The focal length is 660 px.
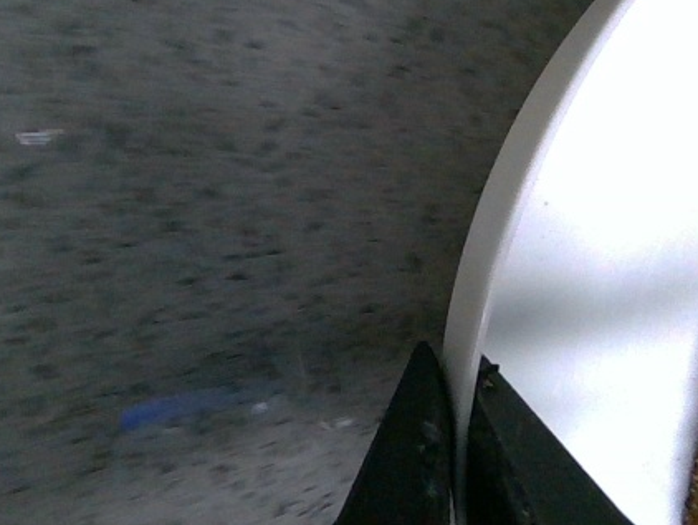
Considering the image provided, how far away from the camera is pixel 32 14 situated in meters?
0.091

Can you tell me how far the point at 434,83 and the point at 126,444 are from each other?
8.1 cm

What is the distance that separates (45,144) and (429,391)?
6.4 centimetres

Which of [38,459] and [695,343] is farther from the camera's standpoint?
[695,343]

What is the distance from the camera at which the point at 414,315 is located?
0.410 feet

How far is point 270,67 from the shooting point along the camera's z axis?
0.349 feet

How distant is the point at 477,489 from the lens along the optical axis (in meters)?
0.079

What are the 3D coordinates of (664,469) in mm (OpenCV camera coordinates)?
(64, 42, 131)

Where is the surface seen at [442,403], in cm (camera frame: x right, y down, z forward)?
(1.2, 1.8, 8.3)

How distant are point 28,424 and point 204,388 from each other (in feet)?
0.086

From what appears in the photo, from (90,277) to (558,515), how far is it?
0.073 m

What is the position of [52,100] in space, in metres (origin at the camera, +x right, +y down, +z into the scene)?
(-0.042, -0.023, 0.094)

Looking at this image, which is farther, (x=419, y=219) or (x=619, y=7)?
(x=419, y=219)

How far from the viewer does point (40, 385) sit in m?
0.100

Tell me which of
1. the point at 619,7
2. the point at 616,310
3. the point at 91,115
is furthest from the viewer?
the point at 616,310

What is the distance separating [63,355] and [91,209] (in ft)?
0.073

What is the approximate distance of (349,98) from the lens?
0.371 feet

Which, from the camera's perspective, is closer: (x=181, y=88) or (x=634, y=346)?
(x=181, y=88)

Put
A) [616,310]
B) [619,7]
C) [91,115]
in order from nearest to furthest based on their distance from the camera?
[619,7], [91,115], [616,310]

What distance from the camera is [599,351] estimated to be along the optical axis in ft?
0.389

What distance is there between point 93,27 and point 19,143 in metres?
0.019

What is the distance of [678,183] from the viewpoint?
0.118m

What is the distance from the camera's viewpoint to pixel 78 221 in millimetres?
98
